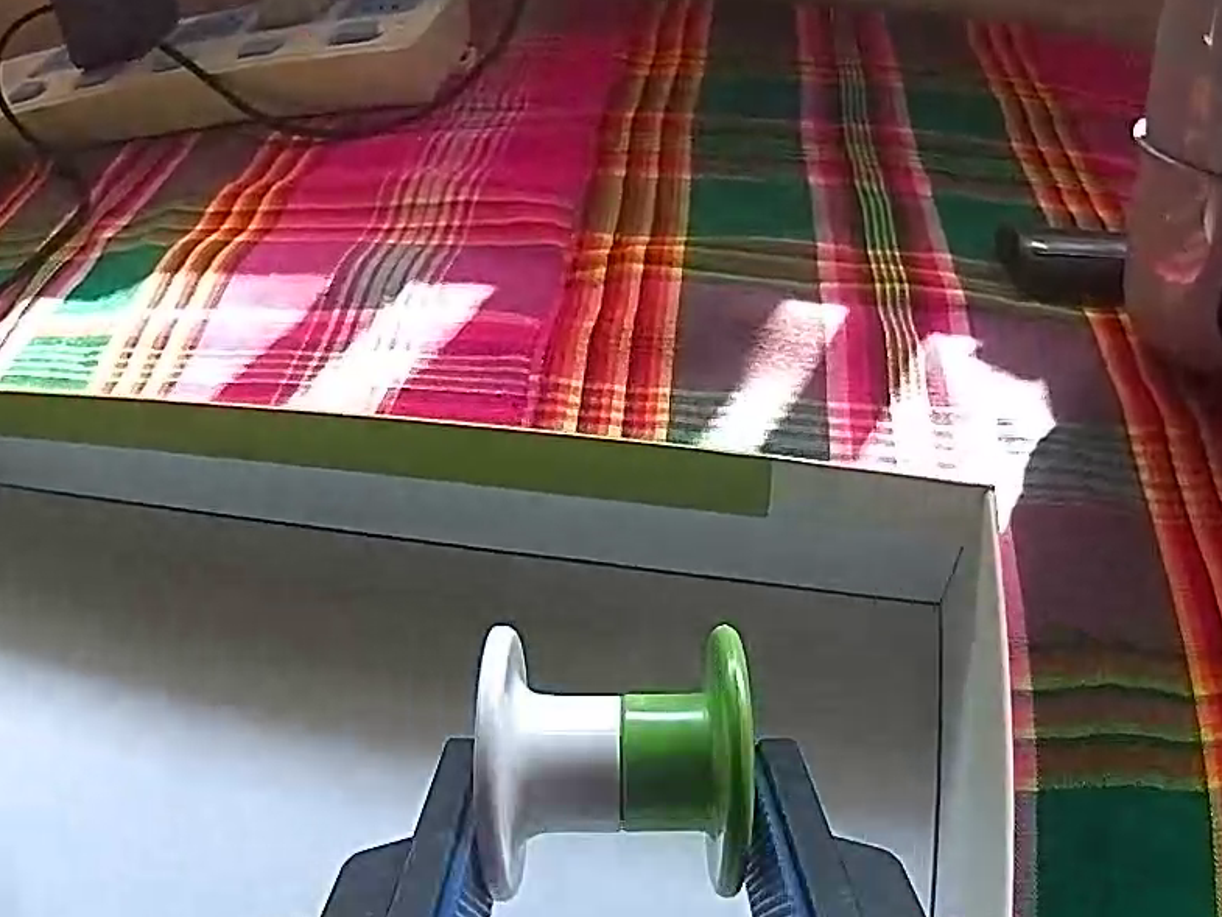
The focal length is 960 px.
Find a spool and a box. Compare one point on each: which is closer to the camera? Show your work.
Spool: pixel (559, 760), depth ≈ 10.3 cm
Box: pixel (214, 618), depth ≈ 18.4 cm
Compare the depths: 10.3 < 18.4
Closer to the camera: spool
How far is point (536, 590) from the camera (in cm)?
18.3
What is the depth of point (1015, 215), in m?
0.27
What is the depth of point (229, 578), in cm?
19.0
